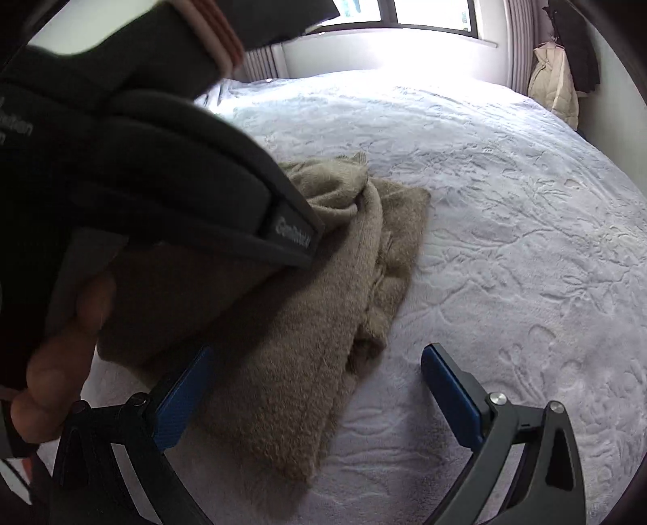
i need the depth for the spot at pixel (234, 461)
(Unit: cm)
Approximately 9.0 centimeters.
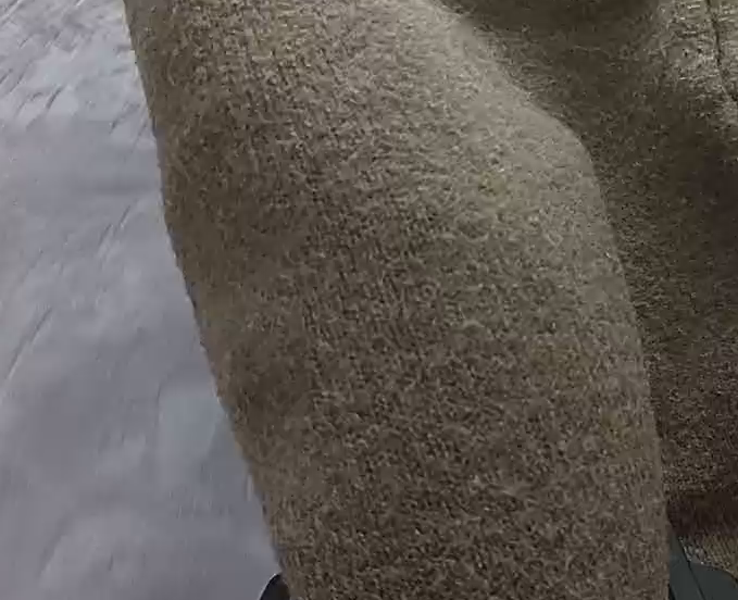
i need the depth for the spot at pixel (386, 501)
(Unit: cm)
Approximately 7.1 centimeters.
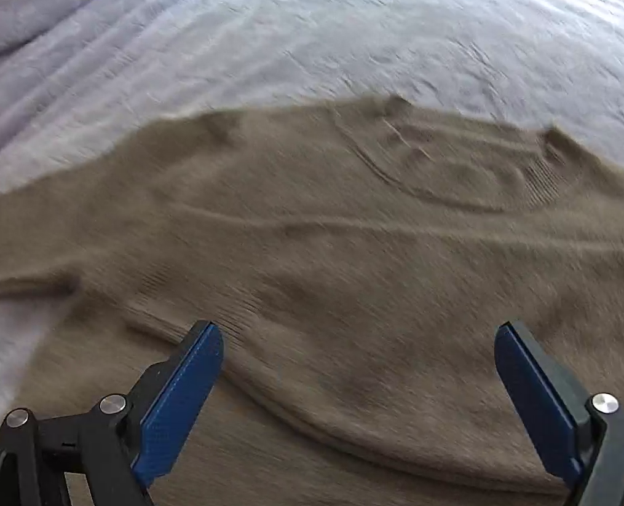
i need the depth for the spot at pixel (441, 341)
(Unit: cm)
Approximately 14.6 centimeters.
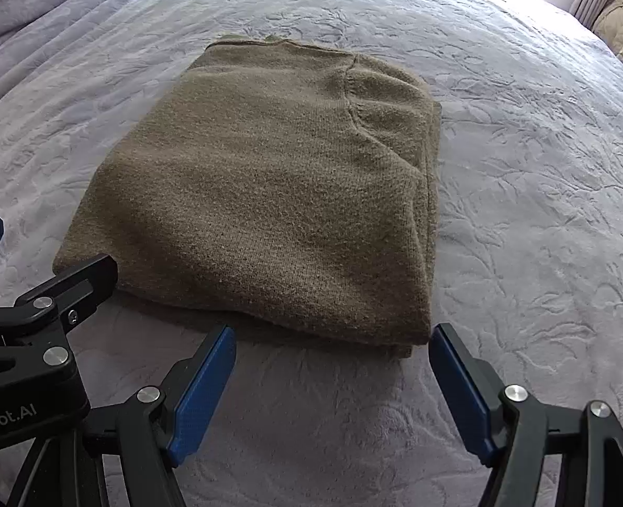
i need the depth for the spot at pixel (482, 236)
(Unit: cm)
Approximately 17.9 centimeters.
